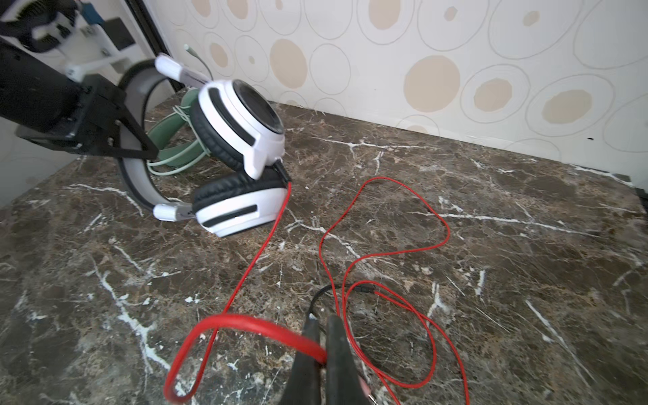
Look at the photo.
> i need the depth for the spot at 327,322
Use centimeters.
Around 9.2 cm.
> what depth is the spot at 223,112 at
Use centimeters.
Around 20.6 cm.
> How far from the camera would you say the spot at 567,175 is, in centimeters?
Around 42.0 cm.
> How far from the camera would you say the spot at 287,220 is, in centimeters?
Around 39.9 cm.
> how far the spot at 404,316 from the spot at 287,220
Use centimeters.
Around 22.5 cm.
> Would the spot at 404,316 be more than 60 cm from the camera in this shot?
Nope.
